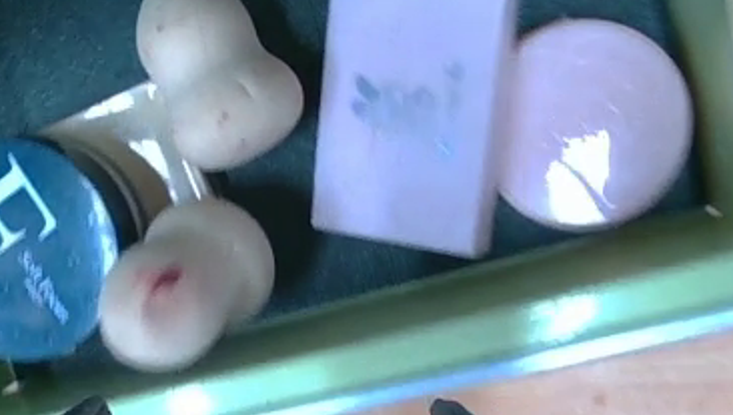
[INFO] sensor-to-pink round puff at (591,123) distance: 234 mm
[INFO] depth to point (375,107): 241 mm
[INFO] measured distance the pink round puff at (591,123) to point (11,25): 176 mm
